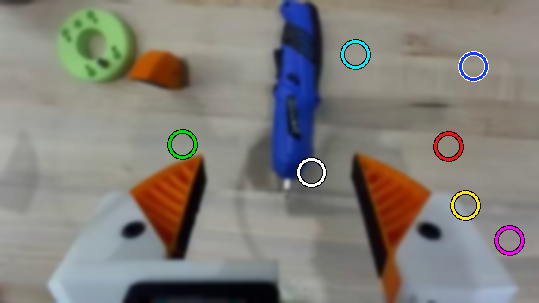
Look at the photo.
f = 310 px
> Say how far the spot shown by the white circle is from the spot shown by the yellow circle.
19.2 cm.
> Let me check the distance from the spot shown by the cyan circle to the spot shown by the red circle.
15.8 cm.
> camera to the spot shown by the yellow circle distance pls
37.7 cm.
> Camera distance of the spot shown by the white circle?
38.6 cm.
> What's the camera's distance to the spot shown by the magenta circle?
37.7 cm.
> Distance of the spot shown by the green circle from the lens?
39.4 cm.
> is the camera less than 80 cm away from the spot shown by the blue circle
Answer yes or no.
Yes.
